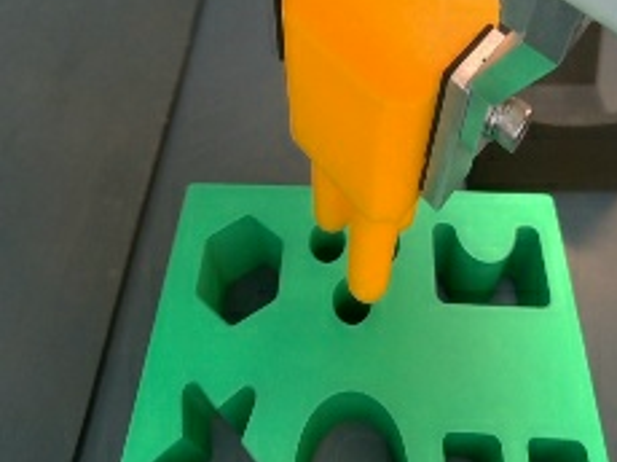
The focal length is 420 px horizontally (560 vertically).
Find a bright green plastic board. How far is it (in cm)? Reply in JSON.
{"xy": [446, 372], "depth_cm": 21.1}
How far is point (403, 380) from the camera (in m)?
0.211
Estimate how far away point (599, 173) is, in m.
0.296
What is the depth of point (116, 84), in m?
0.322
